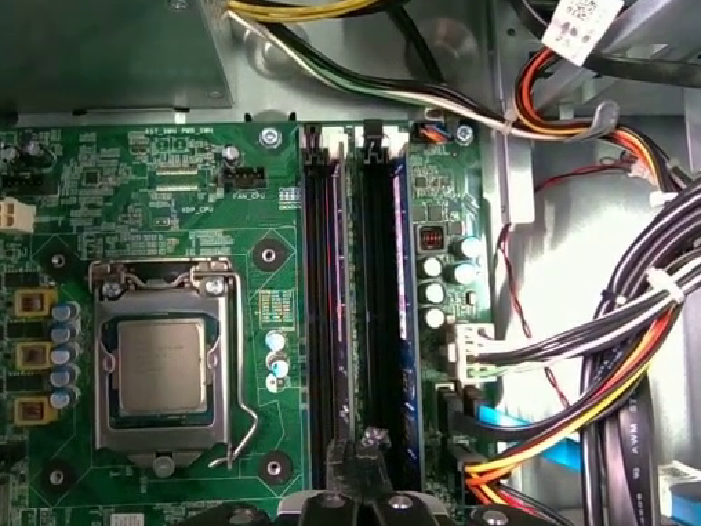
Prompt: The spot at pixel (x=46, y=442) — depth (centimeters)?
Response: Approx. 18.6cm.

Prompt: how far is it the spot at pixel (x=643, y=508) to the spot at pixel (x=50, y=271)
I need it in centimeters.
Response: Approx. 19.8cm.

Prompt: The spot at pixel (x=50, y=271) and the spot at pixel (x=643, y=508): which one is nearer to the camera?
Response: The spot at pixel (x=643, y=508).

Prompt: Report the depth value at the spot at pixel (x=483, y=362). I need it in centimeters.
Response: Approx. 17.4cm.

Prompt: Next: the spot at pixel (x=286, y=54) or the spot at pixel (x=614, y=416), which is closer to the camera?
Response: The spot at pixel (x=614, y=416).

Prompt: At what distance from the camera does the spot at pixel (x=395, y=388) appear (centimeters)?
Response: Approx. 19.2cm.

